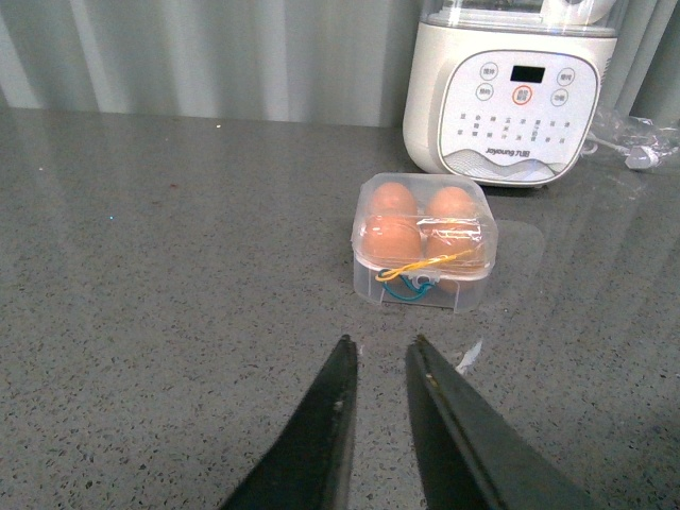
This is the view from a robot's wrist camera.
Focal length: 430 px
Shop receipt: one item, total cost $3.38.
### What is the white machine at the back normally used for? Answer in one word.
Cooking

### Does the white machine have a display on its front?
Yes, there is a small dark display on its front panel.

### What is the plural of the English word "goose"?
The plural of "goose" is "geese".

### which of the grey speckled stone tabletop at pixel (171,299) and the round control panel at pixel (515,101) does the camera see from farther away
The round control panel

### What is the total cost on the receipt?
The total cost is $3.38.

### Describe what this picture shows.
A clear plastic box of brown eggs sits on a dark speckled countertop in front of a white kitchen appliance, with dark gripper fingers at the bottom edge.

